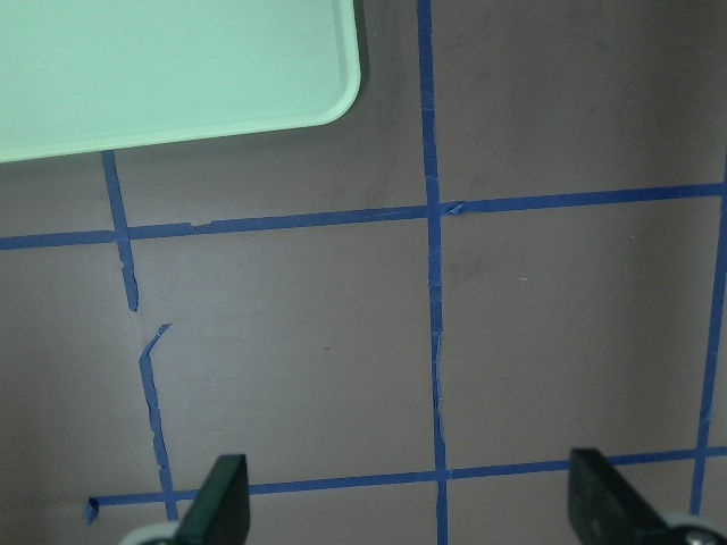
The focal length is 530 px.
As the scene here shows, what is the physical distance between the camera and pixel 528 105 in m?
0.394

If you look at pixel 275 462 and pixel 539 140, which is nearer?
pixel 539 140

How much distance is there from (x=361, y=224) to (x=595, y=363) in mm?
234

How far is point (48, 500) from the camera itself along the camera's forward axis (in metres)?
0.465

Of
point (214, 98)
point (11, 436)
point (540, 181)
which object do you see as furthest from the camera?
point (11, 436)

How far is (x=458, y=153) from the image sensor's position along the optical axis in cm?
40.2

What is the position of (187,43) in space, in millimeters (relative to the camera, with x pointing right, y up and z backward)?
(-125, 163, -372)

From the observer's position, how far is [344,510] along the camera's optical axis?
47.9 centimetres

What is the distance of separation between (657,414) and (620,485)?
0.404m

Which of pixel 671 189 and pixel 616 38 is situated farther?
pixel 671 189

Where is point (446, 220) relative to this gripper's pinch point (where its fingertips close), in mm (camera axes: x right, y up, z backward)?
(52, 100, -254)

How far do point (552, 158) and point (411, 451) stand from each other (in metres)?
0.273

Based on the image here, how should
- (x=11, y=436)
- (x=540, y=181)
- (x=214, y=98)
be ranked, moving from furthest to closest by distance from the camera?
(x=11, y=436), (x=540, y=181), (x=214, y=98)

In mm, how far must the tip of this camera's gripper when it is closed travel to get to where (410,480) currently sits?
340

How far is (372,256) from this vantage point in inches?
16.52

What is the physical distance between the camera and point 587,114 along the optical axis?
1.305 feet

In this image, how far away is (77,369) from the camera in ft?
1.426

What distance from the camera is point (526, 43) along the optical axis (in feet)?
1.257

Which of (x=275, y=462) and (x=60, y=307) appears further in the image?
(x=275, y=462)

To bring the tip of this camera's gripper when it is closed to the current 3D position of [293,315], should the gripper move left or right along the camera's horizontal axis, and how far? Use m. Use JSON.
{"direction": "left", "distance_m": 0.070}

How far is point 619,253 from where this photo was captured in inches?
16.80

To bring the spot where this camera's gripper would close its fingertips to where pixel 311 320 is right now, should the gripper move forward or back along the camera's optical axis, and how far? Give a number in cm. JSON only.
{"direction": "forward", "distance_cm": 27.1}

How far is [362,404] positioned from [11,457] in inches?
12.08

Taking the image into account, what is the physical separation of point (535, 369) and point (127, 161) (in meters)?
0.367

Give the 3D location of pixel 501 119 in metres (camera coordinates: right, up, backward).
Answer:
(0.103, 0.116, -0.396)

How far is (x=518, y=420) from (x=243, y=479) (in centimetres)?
36.8

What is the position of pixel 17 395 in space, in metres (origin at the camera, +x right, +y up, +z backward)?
(-0.290, -0.101, -0.439)
